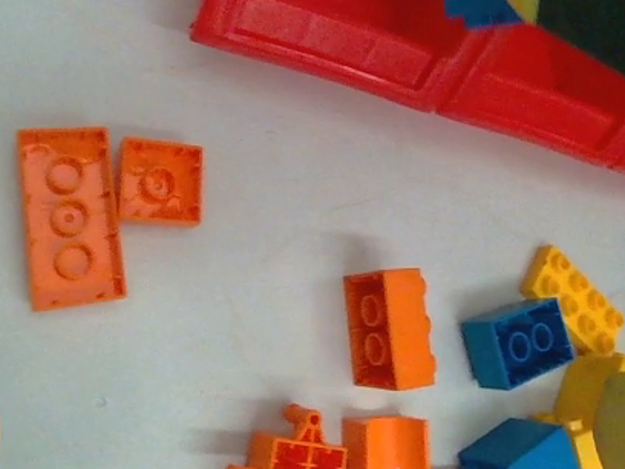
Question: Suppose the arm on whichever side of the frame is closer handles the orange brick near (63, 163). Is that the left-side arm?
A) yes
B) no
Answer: A) yes

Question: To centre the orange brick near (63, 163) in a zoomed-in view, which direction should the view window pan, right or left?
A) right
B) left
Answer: B) left

